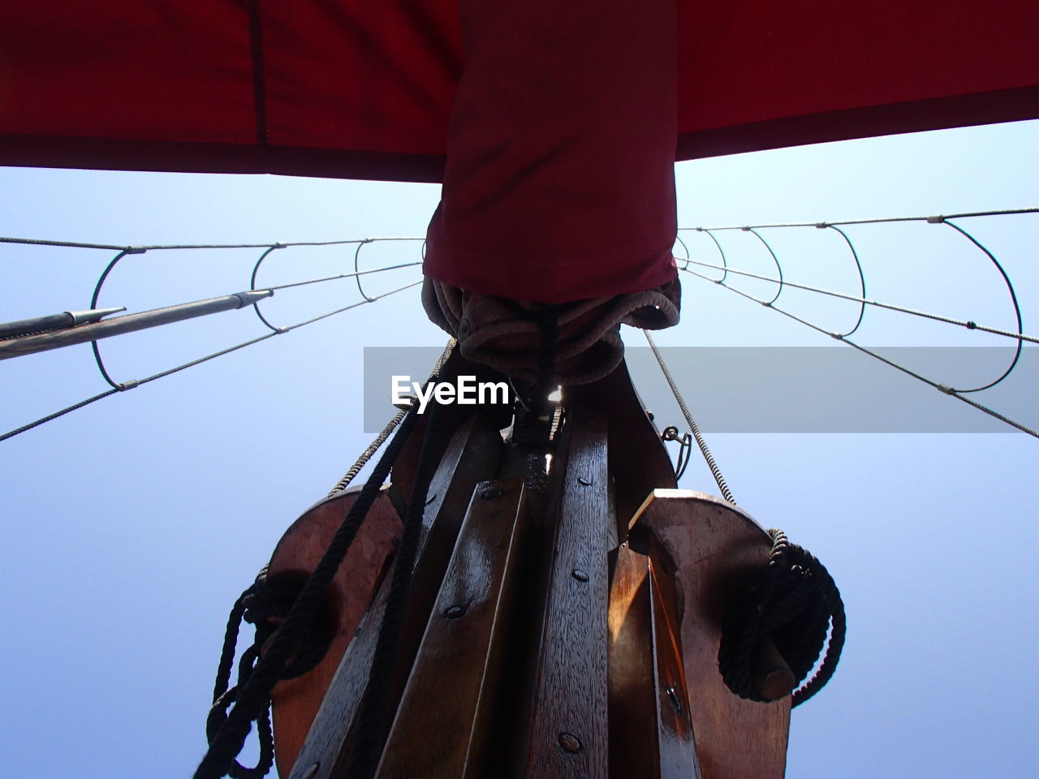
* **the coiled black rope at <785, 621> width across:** 19 cm
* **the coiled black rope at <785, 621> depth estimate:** 112 cm
